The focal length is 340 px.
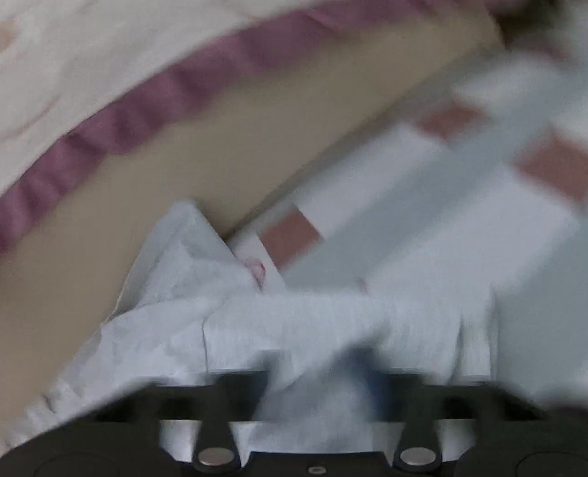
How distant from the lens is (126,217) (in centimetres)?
29.2

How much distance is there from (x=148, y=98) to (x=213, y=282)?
0.537 feet

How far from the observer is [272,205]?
1.074ft

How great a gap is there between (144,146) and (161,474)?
0.274m

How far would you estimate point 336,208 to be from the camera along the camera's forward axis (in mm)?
274

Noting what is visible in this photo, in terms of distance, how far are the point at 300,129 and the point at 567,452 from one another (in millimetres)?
311

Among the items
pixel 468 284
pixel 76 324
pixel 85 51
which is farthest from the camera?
pixel 76 324

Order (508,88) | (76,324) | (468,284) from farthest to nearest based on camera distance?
1. (76,324)
2. (508,88)
3. (468,284)

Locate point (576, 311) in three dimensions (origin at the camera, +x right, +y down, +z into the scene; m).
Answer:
(0.139, 0.031, 0.124)

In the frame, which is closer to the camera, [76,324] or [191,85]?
[191,85]

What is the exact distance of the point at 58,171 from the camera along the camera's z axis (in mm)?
242

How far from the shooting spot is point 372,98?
321 millimetres

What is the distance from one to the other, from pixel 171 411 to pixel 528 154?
0.263 metres

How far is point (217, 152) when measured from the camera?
0.972ft

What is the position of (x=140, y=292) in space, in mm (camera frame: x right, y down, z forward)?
(-159, 52, 329)

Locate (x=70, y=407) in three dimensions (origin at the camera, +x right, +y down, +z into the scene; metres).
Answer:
(-0.260, 0.180, 0.294)

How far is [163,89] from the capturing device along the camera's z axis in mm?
244

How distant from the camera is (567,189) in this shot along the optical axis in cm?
16.9

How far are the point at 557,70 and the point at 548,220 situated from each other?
0.225 m

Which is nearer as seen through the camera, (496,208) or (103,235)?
(496,208)

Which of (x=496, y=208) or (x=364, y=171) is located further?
(x=364, y=171)

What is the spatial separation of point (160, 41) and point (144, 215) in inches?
6.12

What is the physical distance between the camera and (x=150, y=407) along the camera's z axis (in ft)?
0.237
